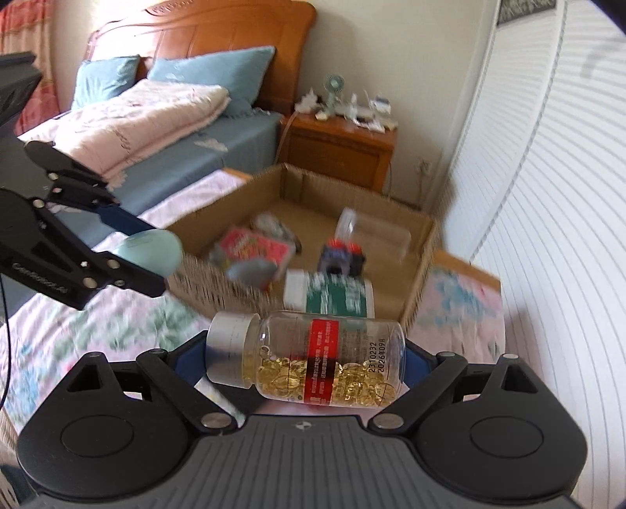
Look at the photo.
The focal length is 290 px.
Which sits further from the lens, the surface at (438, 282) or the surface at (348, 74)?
The surface at (348, 74).

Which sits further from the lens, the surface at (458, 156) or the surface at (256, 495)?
The surface at (458, 156).

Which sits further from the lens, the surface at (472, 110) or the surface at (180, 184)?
The surface at (472, 110).

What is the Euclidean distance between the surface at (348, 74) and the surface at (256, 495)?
Approximately 61.0 inches.

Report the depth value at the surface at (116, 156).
Approximately 25.9 inches.

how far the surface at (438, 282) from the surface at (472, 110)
Approximately 46.8 inches.

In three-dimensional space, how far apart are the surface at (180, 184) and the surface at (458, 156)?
Approximately 49.0 inches.

